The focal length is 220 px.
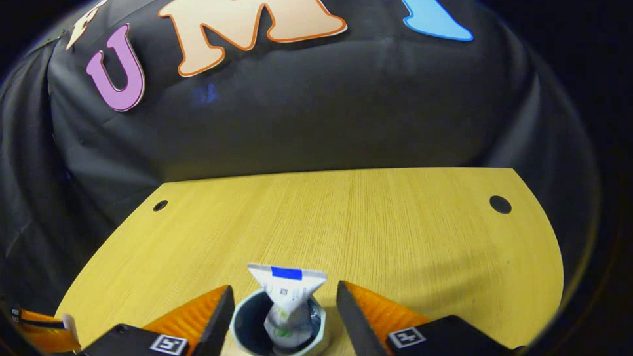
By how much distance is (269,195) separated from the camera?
0.455m

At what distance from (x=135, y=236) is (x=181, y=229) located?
7.48 inches

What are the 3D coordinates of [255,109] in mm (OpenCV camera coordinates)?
(-130, -178, 435)

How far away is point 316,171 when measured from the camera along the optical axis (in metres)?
0.521

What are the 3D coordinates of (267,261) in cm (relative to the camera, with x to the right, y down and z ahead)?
(-7.2, 14.4, 28.9)

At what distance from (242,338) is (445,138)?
1.714 ft

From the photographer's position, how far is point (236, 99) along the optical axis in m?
0.423

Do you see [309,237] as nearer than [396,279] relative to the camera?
No

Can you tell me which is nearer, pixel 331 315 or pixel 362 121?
pixel 331 315

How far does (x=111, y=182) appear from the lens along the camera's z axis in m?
0.537

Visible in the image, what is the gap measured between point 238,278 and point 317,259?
12.4 cm

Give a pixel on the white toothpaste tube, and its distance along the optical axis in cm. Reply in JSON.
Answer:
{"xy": [287, 294], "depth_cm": 10.3}

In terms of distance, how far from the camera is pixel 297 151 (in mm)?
491

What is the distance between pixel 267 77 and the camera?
1.272ft

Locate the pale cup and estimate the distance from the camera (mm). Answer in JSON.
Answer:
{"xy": [315, 346], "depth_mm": 108}

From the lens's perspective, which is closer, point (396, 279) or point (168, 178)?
point (396, 279)

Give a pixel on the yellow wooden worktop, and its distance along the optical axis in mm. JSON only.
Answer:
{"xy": [400, 235], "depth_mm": 295}

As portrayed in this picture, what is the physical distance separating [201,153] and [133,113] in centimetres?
27.2

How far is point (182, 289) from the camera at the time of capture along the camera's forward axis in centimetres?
24.4

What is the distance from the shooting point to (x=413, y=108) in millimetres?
387
